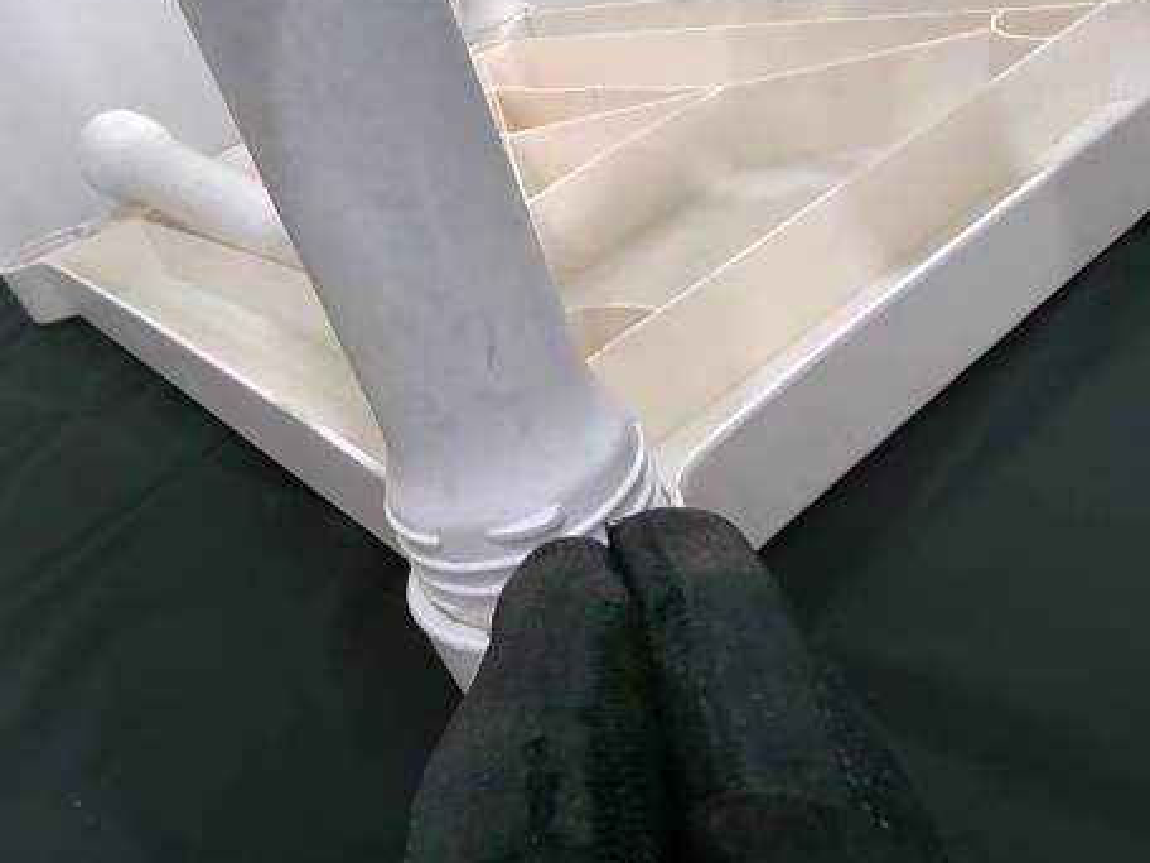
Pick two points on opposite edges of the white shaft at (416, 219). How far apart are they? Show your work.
Actual size ~ 3.0 cm
Edges: (306, 264), (512, 181)
Size in the image = sqrt((512 - 306)**2 + (264 - 181)**2) = 222 px
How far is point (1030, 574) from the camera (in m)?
0.181
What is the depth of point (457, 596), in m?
0.153
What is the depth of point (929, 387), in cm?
21.6
